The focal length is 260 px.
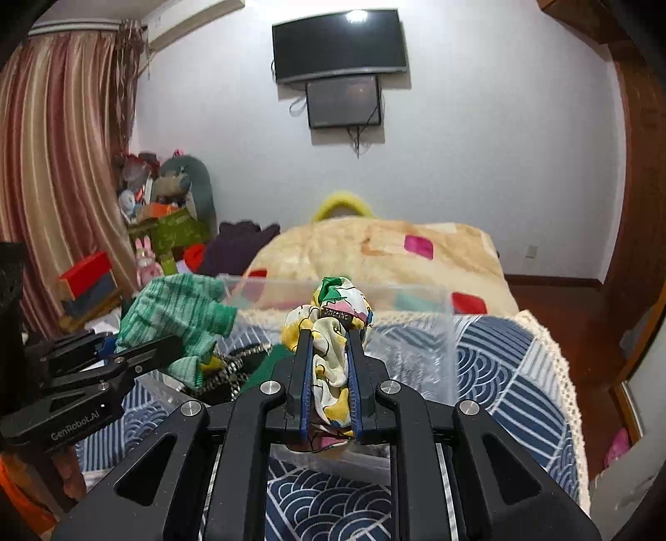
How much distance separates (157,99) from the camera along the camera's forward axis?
4.341 feet

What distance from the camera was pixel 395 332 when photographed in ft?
0.902

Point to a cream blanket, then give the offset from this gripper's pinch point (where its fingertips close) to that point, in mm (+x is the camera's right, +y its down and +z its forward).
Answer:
(375,250), offset (131, -106, 541)

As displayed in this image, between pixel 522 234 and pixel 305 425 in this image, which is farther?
pixel 522 234

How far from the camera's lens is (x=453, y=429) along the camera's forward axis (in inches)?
2.43

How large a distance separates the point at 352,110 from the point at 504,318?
130.5 cm

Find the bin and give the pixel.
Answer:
(441, 333)

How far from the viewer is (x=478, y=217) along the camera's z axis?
4.393ft

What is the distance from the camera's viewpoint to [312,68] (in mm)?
1073

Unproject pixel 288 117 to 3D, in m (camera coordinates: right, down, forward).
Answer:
(-0.218, -0.942, 1.306)

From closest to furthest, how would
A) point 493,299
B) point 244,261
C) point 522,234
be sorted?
1. point 493,299
2. point 244,261
3. point 522,234

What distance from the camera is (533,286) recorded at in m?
1.423

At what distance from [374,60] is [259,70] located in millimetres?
703

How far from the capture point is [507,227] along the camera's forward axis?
131.1 cm

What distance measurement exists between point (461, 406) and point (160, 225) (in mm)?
1629

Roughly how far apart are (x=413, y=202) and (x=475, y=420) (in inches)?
59.27

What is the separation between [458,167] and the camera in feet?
4.050

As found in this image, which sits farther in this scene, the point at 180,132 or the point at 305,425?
the point at 180,132

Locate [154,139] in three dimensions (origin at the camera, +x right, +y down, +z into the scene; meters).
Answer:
(-1.358, -1.094, 1.498)
